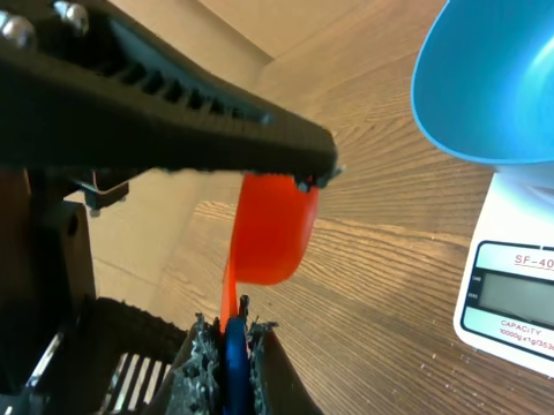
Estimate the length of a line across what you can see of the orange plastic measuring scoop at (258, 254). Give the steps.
Real size ≈ 2.4 cm
Edges: (230, 248), (299, 263)
Size in pixels = √((299 − 230)² + (263 − 248)²) = 71 px
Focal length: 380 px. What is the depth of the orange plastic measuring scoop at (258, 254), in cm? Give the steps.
Distance from the camera = focal length × real size / size in pixels = 380 × 2.4 / 71 = 12.8 cm
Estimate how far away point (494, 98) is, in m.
0.23
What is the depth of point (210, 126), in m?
0.07
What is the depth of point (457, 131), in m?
0.21
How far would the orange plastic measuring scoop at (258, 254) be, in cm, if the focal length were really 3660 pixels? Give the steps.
Distance from the camera = focal length × real size / size in pixels = 3660 × 2.4 / 71 = 123.7 cm
